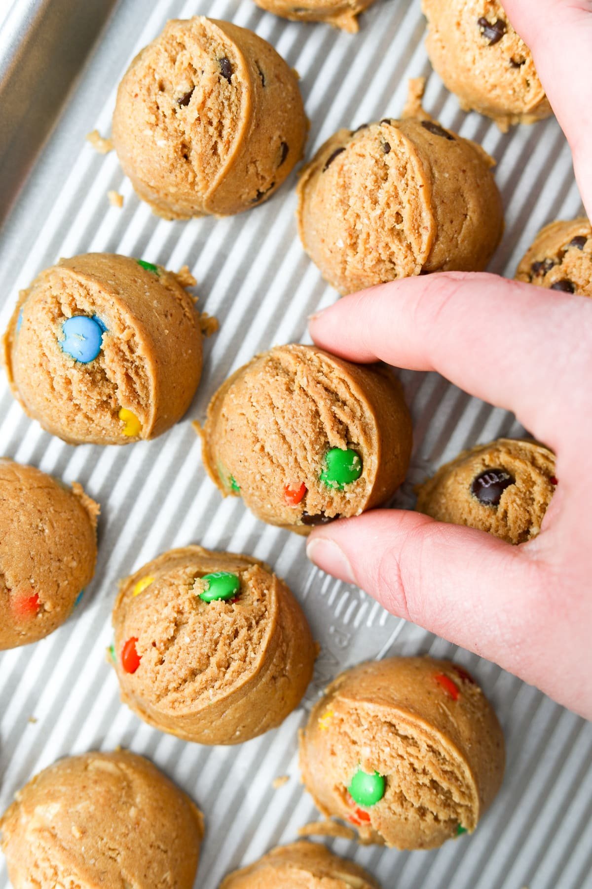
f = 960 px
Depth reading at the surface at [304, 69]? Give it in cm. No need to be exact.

21 cm

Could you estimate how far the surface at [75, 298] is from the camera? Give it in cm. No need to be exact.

19 cm

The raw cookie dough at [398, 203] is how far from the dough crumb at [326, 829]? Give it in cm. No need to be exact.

13 cm

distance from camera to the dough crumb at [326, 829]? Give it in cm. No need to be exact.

21 cm

